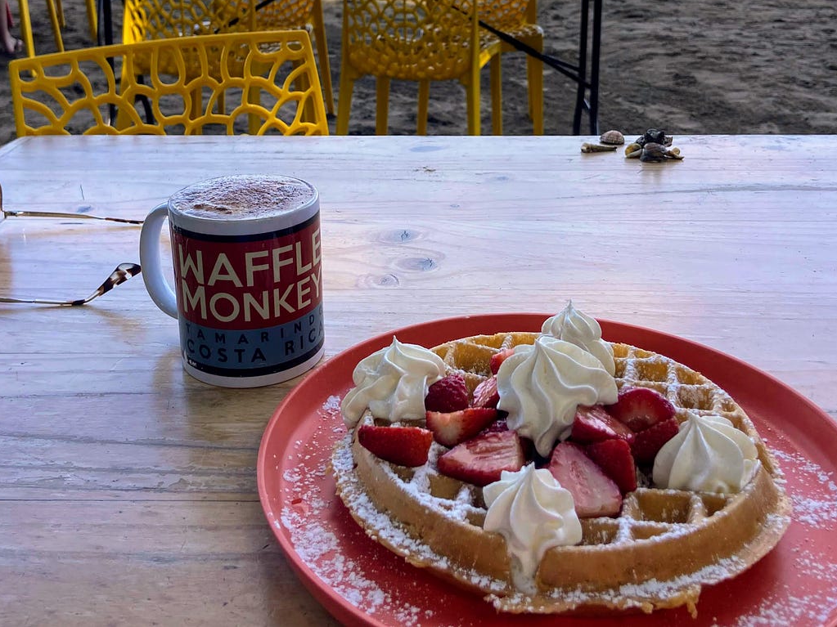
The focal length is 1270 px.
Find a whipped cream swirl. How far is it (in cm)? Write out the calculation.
Pixel: (531, 519)
Endpoints: (524, 467), (534, 589)
Span in the image = √((534 - 524)² + (589 - 467)²) = 122 px
Physical span ≈ 4.7 cm
Distance = focal length · physical span / span in the image = 1270 · 4.7 / 122 = 48.9 cm
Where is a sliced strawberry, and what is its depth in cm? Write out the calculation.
Pixel: (483, 457)
Endpoints: (437, 470), (522, 447)
Span in the image = √((522 - 437)² + (470 - 447)²) = 88 px
Physical span ≈ 3.7 cm
Distance = focal length · physical span / span in the image = 1270 · 3.7 / 88 = 53.4 cm
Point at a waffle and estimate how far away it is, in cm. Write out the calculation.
Pixel: (607, 548)
Endpoints: (343, 501), (785, 519)
Span in the image = √((785 - 343)² + (519 - 501)²) = 442 px
Physical span ≈ 17.4 cm
Distance = focal length · physical span / span in the image = 1270 · 17.4 / 442 = 50.0 cm
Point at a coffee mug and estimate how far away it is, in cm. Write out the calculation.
Pixel: (241, 277)
Endpoints: (224, 177), (258, 384)
Span in the image = √((258 - 224)² + (384 - 177)²) = 210 px
Physical span ≈ 10.4 cm
Distance = focal length · physical span / span in the image = 1270 · 10.4 / 210 = 62.9 cm
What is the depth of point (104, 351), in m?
0.68
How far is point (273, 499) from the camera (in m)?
0.54
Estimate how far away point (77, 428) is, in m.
0.60
